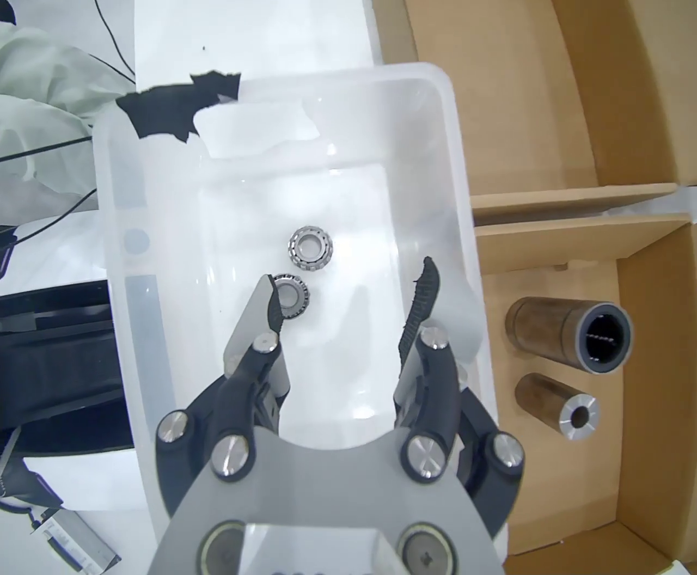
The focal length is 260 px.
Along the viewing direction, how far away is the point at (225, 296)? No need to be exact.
23 cm
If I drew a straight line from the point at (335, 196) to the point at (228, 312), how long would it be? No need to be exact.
14 cm
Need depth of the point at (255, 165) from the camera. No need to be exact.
22 cm
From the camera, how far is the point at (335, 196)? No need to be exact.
23 cm
